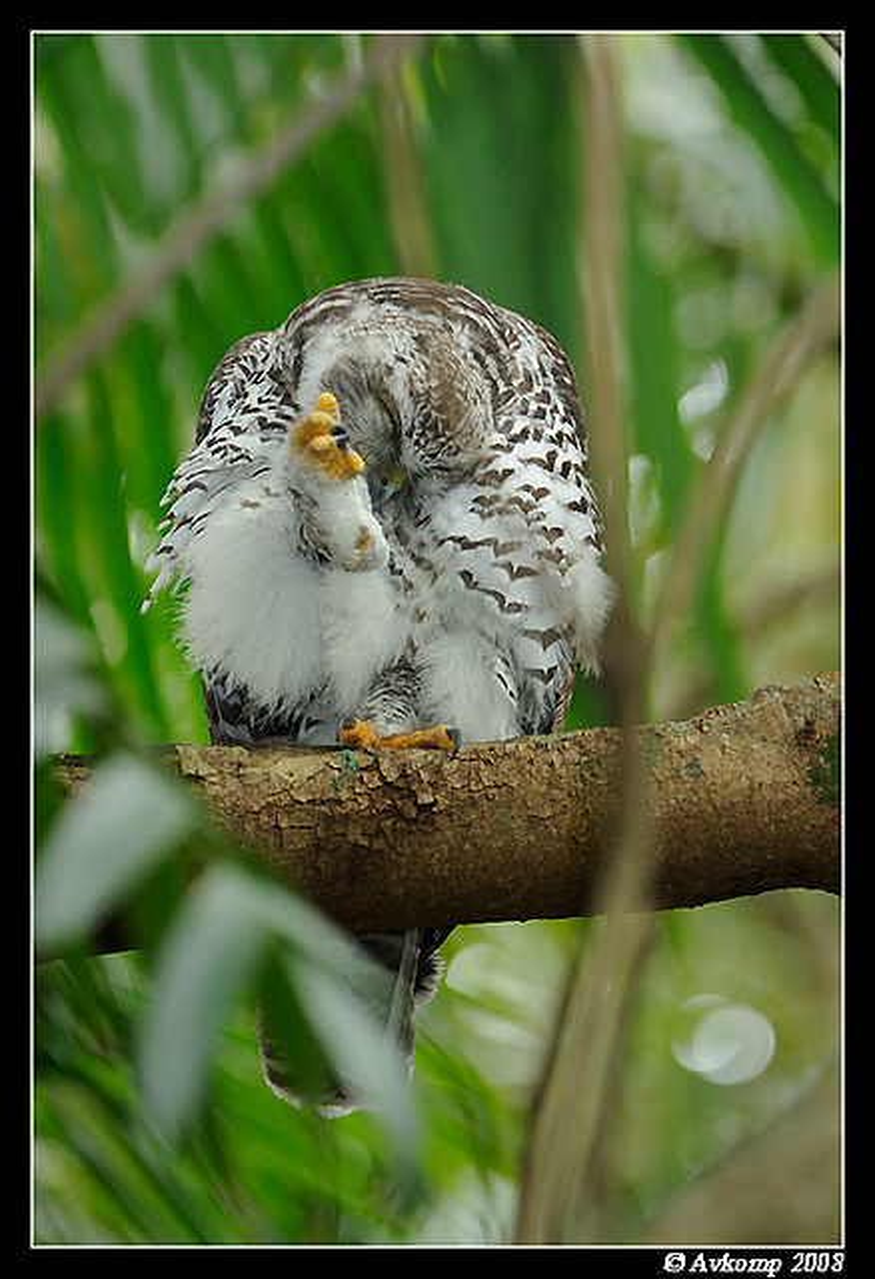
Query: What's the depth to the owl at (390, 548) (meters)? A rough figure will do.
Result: 1.14 meters.
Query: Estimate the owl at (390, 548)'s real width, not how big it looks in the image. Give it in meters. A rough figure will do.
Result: 0.25 meters.
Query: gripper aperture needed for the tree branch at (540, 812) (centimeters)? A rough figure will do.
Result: 9 centimeters.
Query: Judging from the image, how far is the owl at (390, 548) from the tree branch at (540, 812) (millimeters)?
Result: 198 millimeters.
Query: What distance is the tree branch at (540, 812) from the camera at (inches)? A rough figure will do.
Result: 41 inches.
